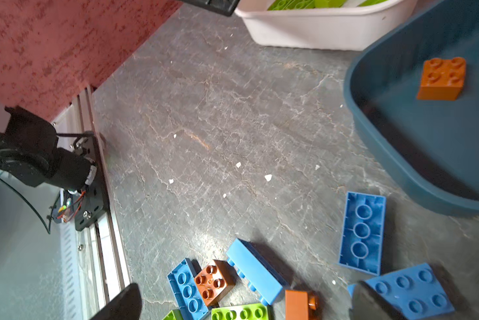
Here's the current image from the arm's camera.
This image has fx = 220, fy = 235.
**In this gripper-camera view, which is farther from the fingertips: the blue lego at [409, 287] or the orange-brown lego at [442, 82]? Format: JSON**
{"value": "orange-brown lego"}

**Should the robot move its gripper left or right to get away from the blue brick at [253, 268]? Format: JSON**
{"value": "left"}

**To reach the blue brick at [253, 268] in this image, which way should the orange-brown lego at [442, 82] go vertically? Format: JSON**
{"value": "down"}

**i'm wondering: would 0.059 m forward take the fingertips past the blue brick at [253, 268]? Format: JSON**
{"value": false}

